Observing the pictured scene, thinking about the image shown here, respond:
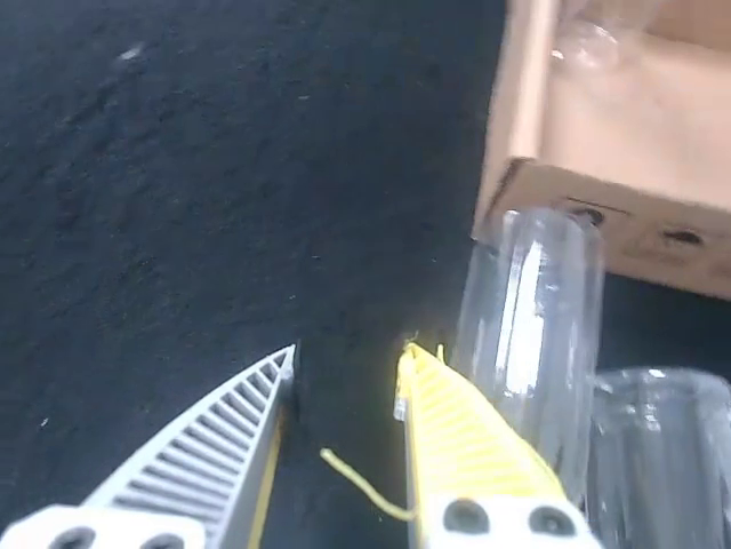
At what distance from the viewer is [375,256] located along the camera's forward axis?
19.6cm

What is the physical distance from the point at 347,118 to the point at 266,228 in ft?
0.209

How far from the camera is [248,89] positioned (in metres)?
0.230

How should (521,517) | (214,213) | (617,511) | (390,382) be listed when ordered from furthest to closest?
(214,213) > (390,382) > (617,511) > (521,517)

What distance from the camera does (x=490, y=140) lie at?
0.211 m

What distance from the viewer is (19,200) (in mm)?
201

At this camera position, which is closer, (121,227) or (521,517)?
(521,517)

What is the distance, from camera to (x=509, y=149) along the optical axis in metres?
0.161

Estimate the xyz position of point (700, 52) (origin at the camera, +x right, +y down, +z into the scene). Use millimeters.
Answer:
(171, -105, 254)

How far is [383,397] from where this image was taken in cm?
17.3

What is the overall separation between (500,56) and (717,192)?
11.0 cm

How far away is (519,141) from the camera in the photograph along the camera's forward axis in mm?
160

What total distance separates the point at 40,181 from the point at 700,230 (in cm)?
23.3

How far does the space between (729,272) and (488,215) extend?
8.0 cm

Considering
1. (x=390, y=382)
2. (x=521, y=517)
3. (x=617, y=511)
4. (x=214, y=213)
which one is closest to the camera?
(x=521, y=517)

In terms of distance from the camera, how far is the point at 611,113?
23.2 cm

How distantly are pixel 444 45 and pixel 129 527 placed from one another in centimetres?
23.8

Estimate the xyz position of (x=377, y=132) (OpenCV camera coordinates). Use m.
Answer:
(0.010, -0.058, 0.223)

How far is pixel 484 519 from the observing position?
0.076 metres

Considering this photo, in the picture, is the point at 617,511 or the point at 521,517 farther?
the point at 617,511

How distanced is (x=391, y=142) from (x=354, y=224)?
4.4 cm

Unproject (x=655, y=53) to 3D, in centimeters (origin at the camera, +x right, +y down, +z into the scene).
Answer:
(14.6, -10.3, 25.1)

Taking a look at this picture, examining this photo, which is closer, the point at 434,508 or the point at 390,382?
the point at 434,508
